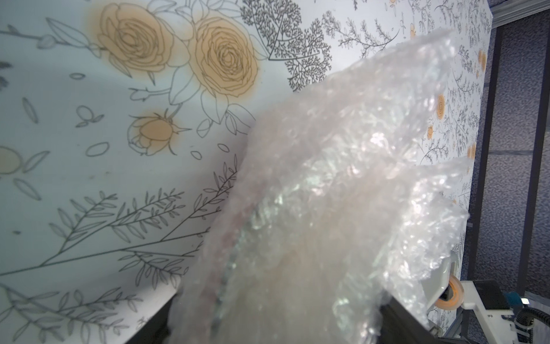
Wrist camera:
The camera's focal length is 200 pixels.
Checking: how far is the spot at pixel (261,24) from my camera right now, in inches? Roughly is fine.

I'd say 5 inches.

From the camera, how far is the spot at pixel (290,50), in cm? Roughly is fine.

Roughly 14 centimeters.

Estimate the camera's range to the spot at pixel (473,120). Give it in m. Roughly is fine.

Around 0.45 meters.

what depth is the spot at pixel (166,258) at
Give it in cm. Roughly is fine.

It's about 10 centimeters away.

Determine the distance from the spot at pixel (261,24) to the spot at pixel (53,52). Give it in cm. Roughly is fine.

About 10 centimeters, straight-line.

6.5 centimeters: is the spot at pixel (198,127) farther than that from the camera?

Yes

